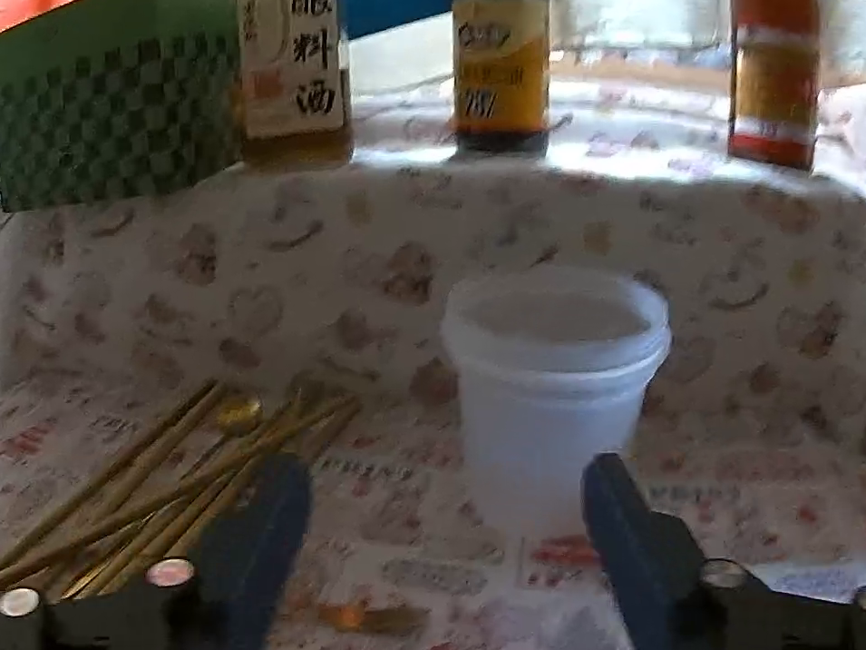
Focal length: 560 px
1. The length of the translucent plastic tub is what (cm)? No need to be exact.
13
2. width of the translucent plastic tub (cm)? No need to be exact.
8
3. Estimate the real-world distance between the gold fork located at x=372, y=615 and the red-capped bottle located at x=775, y=6. In cm, please. No need to be exact.
40
4. Tell me how far into the scene the gold fork sits, measured from the camera. In cm, please. No need to be exact.
20
5. Between the red-capped bottle and the translucent plastic tub, which is at greater depth?
red-capped bottle
